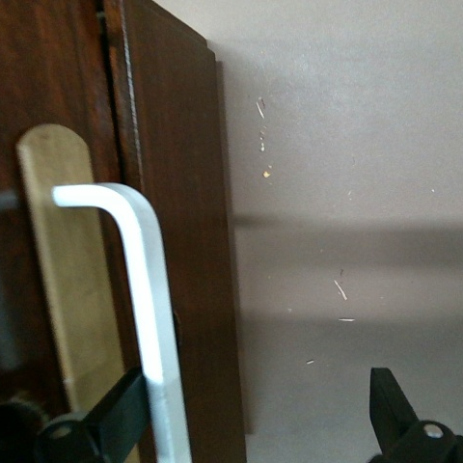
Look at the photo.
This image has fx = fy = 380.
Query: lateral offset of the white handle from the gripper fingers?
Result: left by 40 mm
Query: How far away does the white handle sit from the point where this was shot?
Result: 122 mm
